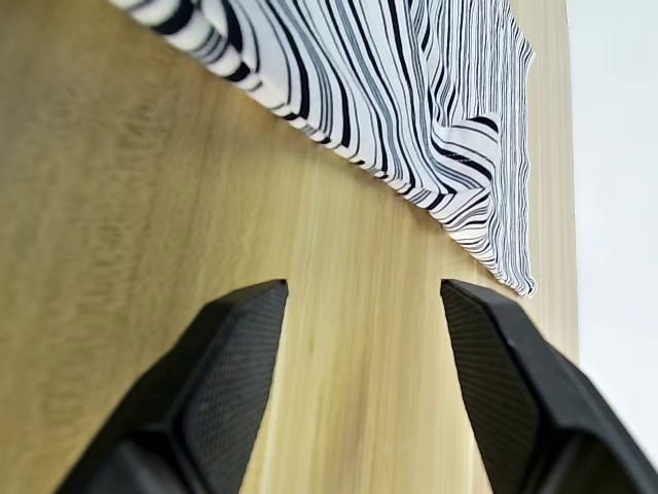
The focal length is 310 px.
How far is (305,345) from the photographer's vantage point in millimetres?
148

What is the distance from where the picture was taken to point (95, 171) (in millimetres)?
94

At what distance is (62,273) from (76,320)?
0.047 feet

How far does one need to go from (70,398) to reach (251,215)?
0.267 feet

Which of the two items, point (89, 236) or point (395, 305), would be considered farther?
point (395, 305)

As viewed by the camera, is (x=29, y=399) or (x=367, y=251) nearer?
(x=29, y=399)

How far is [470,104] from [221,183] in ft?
0.74

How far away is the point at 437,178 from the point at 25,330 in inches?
8.44

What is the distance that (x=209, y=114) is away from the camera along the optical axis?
0.377 feet

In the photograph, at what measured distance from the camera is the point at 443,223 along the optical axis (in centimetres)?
23.3

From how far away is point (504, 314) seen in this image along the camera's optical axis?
0.07 metres

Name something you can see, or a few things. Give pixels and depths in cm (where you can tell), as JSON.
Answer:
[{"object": "black-and-white striped fabric T-shirt", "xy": [410, 114]}, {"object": "light wooden worktop", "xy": [122, 207], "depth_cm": 9.8}]

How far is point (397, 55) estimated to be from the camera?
0.17 meters

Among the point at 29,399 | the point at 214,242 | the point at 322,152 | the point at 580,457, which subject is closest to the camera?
the point at 580,457

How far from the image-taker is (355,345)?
0.17 metres

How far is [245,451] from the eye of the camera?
0.240 feet

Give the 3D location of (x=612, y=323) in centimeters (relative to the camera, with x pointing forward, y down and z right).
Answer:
(55.0, 10.4, 49.2)

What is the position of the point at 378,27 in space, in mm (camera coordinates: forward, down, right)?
(161, -122, 23)
